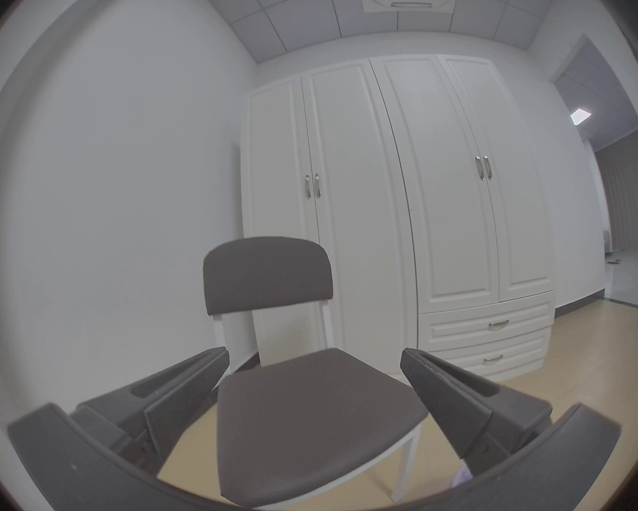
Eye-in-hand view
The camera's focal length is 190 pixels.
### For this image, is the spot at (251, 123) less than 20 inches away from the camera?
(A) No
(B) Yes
(A) No

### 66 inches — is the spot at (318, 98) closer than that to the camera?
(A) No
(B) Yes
(B) Yes

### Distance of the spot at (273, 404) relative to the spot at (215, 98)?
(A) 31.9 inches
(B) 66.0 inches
(B) 66.0 inches

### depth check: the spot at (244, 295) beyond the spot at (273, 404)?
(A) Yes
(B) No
(A) Yes

